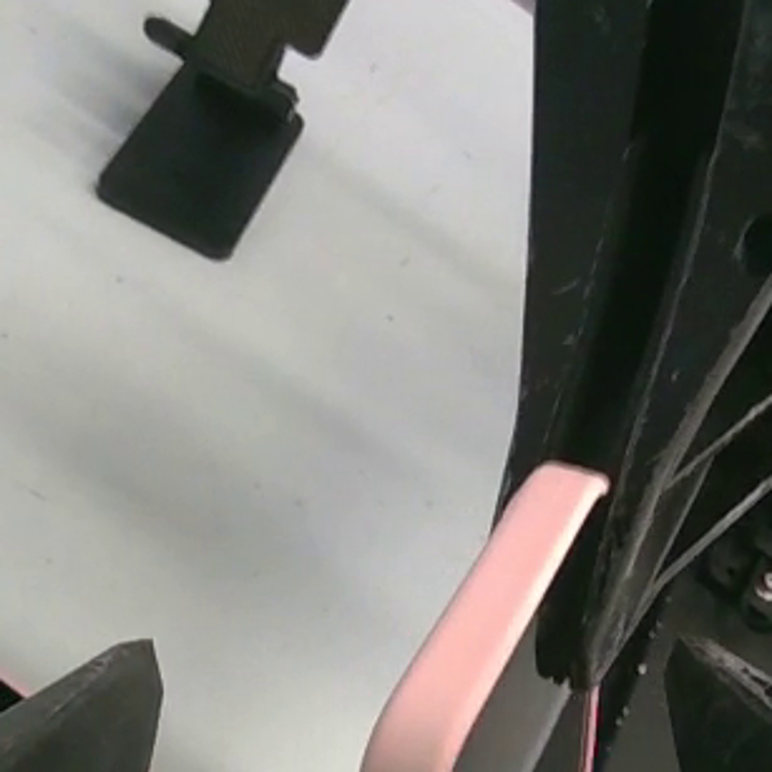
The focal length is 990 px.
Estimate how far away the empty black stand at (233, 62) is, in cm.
43.2
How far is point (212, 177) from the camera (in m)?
0.487
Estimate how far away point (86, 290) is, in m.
0.439
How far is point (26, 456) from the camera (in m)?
0.394
